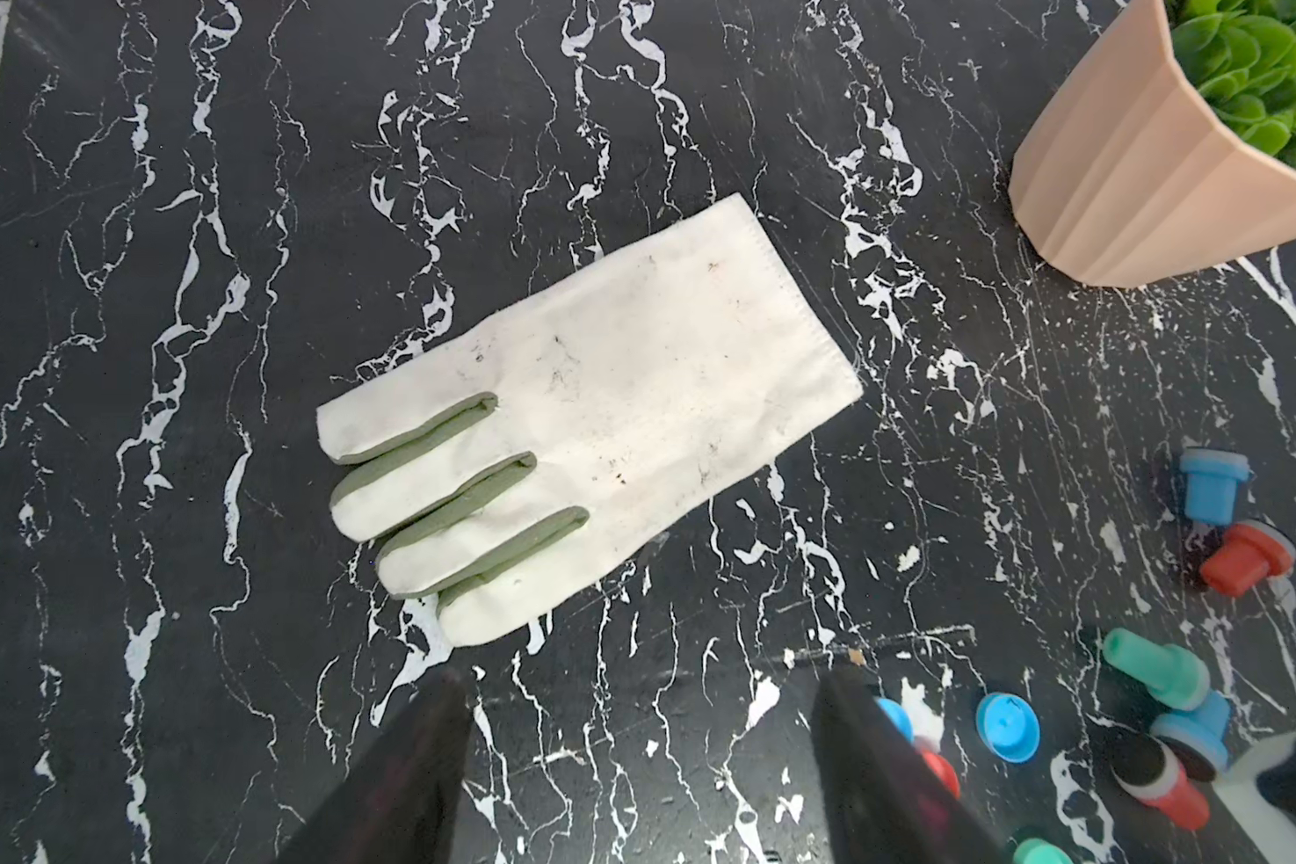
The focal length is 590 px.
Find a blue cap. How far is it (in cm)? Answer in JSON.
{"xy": [1008, 724], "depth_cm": 27.7}
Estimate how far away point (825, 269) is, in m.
0.34
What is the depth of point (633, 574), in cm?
28.6
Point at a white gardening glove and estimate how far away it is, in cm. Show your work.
Position in the image: (633, 388)
Edges: (390, 533), (806, 303)
Size in pixels = √((806 - 390)² + (533 - 303)²) = 475 px
Physical size ≈ 23.8 cm
Distance from the camera = focal length × physical size / size in pixels = 590 × 23.8 / 475 = 29.6 cm
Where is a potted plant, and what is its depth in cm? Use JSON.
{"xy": [1166, 175], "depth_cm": 25.8}
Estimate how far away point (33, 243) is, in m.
0.31
